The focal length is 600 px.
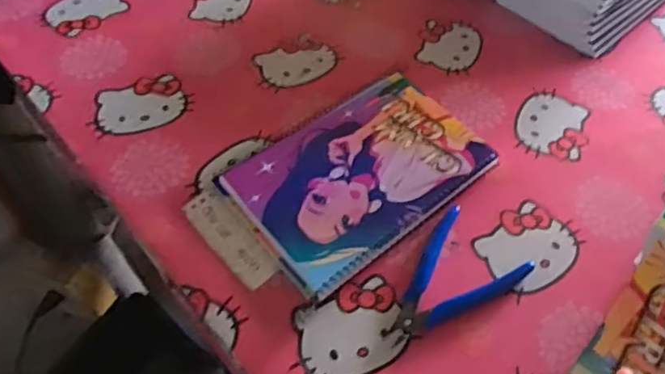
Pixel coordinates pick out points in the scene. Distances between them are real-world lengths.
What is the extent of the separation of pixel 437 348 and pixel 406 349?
0.023m

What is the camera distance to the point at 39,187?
965 mm

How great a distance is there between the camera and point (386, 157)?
54.6cm

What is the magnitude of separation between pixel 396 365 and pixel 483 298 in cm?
8.1

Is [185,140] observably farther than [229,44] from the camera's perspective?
No

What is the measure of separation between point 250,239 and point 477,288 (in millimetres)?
193

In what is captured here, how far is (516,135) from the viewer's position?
1.828 ft

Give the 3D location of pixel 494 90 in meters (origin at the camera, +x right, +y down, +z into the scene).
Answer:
(0.169, -0.100, 0.597)

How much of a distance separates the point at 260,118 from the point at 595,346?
0.369 m

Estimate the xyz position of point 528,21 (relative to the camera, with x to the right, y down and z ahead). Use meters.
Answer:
(0.228, -0.193, 0.656)

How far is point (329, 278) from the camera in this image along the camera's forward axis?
0.488 meters

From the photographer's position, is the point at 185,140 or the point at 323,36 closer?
the point at 185,140

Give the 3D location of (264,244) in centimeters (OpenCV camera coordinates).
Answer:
(-5.0, 4.5, 52.7)

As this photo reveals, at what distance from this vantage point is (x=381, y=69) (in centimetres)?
62.3

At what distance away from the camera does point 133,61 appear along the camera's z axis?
0.669 metres

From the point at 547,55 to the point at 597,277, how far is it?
0.890 feet

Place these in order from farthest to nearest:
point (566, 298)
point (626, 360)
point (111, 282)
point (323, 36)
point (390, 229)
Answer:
point (111, 282) > point (323, 36) > point (390, 229) > point (566, 298) > point (626, 360)

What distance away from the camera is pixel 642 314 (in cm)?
39.1

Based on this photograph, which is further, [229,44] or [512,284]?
[229,44]

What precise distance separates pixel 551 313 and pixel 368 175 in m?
0.194

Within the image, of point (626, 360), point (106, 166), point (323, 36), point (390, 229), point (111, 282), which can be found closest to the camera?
point (626, 360)

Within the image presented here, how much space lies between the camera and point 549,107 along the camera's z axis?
1.883 feet

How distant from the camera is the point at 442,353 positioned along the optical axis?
1.462 ft
